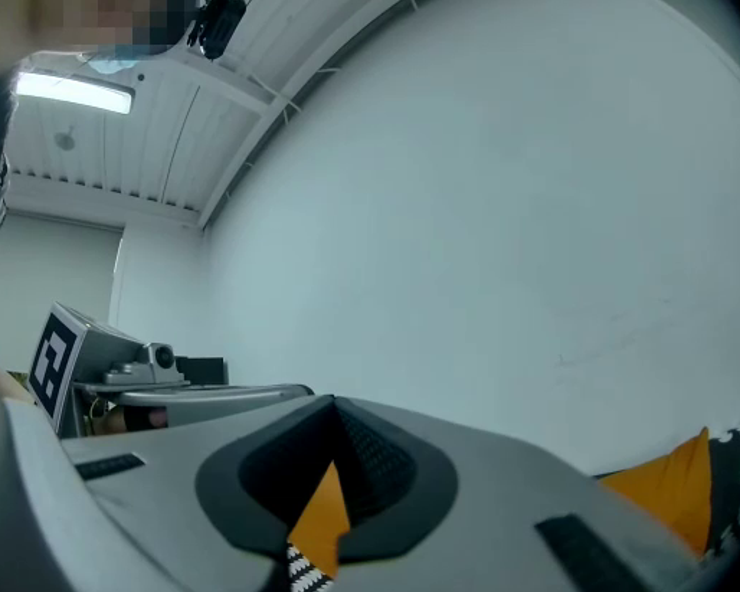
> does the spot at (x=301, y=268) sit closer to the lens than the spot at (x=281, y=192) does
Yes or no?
Yes.
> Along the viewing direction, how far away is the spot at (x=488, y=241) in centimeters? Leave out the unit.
52.7
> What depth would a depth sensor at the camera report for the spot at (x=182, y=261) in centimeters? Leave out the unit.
218.0
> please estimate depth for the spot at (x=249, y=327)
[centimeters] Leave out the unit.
134.5
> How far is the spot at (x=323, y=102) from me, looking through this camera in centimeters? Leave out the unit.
107.9
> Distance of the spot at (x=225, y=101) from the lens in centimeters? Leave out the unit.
113.5
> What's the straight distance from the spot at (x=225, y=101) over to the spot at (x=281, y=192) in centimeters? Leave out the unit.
107.8
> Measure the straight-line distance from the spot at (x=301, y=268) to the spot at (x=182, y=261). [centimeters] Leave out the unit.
240.3
